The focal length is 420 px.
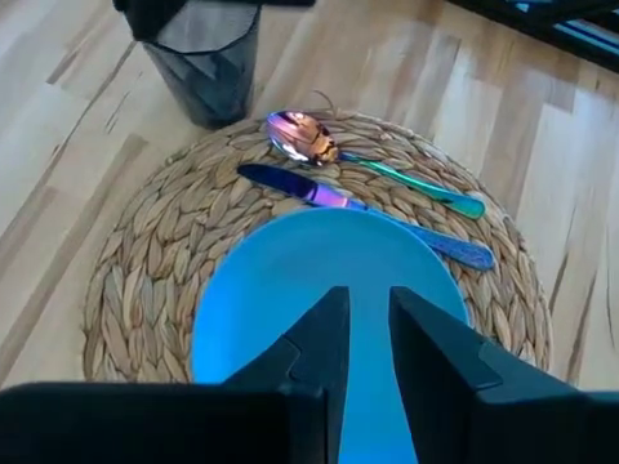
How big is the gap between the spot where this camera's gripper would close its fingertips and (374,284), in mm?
228

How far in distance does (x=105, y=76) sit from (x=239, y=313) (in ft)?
0.826

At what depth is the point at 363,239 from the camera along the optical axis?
0.328 metres

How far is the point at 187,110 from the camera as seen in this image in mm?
359

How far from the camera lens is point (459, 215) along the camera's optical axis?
360 mm

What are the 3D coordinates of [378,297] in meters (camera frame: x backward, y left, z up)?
(-0.331, -0.055, -0.052)

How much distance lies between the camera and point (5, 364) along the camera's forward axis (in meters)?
0.312

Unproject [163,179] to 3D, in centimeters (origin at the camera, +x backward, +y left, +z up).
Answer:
(-35.2, 12.0, 4.3)

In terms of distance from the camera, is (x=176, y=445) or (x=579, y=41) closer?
(x=176, y=445)

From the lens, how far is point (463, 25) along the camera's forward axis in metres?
0.438

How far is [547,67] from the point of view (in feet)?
1.417

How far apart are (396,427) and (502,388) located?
27.8cm

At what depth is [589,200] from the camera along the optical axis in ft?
1.277

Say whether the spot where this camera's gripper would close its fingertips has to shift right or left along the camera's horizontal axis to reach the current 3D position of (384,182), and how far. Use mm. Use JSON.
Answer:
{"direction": "right", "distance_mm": 51}

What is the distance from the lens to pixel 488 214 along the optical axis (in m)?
0.362

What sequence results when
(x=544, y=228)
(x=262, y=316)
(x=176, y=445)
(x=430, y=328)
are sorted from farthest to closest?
(x=544, y=228), (x=262, y=316), (x=430, y=328), (x=176, y=445)

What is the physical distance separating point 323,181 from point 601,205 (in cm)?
27.4

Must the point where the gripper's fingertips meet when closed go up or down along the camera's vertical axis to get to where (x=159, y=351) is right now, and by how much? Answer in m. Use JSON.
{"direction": "down", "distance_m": 0.068}

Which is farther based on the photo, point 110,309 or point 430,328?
point 110,309

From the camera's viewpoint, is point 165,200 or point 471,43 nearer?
point 165,200

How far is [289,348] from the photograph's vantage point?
0.070m

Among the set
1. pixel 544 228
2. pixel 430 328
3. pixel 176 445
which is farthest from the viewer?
pixel 544 228

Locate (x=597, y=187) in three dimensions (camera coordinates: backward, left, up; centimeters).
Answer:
(-39.4, -28.4, 4.4)

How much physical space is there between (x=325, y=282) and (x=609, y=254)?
27.2 cm

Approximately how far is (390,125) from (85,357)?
0.316 meters

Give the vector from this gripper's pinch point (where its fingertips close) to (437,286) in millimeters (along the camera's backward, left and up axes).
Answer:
(-214, -85, -23)

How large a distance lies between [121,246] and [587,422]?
344 mm
